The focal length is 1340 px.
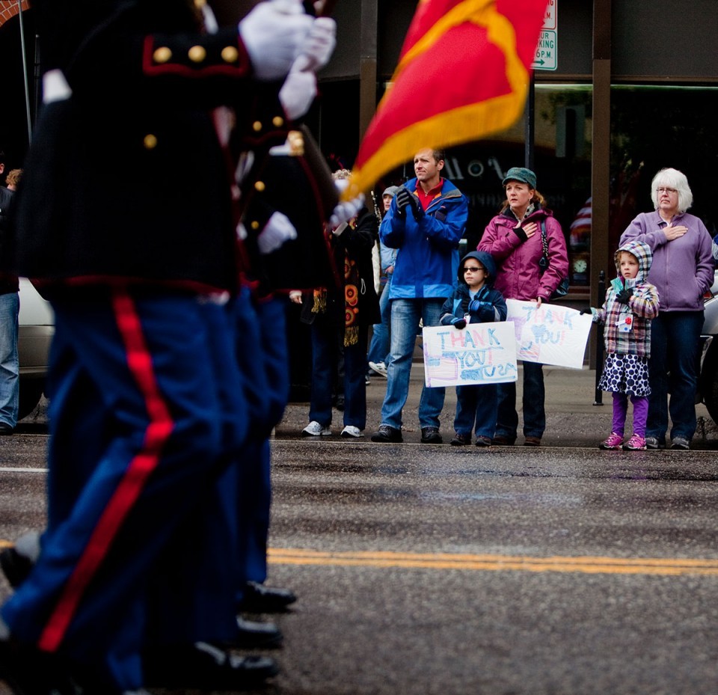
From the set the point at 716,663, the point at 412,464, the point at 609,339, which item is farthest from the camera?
the point at 609,339

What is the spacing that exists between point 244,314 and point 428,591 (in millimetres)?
1305

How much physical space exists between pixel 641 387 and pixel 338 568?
195 inches

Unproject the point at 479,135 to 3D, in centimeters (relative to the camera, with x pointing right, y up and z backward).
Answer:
(27, 48, -306)

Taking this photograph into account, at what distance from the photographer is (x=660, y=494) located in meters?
6.62

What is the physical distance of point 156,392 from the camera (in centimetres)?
271

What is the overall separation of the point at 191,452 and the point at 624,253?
675 centimetres

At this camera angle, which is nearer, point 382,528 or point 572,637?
point 572,637

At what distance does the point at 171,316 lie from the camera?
2770 millimetres

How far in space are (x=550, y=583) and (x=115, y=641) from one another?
6.26 ft

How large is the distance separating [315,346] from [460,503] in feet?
12.2

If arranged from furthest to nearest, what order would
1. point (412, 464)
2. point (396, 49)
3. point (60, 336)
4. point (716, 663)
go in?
1. point (396, 49)
2. point (412, 464)
3. point (716, 663)
4. point (60, 336)

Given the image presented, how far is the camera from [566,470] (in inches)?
299

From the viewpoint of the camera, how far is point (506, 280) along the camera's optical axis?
369 inches

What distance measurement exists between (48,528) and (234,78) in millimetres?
1140

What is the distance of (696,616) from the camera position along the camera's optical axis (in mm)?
3904

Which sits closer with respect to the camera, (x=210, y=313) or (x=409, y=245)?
(x=210, y=313)

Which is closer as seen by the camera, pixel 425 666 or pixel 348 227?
pixel 425 666

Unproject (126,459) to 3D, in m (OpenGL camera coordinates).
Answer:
(-0.48, -0.23, -2.73)

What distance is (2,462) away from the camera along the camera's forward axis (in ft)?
25.2

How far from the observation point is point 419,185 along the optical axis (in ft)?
30.7

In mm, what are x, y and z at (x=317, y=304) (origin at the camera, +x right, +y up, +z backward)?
(-297, 305, -9555)

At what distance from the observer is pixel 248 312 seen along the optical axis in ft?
11.0
